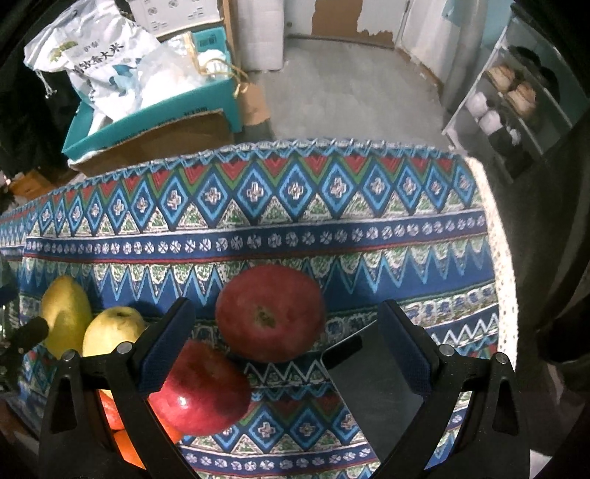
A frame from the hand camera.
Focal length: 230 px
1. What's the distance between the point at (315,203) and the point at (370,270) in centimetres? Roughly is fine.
7
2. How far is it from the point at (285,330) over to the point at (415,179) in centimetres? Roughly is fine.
18
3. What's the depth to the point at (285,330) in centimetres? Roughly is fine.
12
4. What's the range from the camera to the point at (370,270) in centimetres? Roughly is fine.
18
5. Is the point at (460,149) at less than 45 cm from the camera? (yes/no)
no
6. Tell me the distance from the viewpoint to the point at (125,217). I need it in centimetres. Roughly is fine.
18
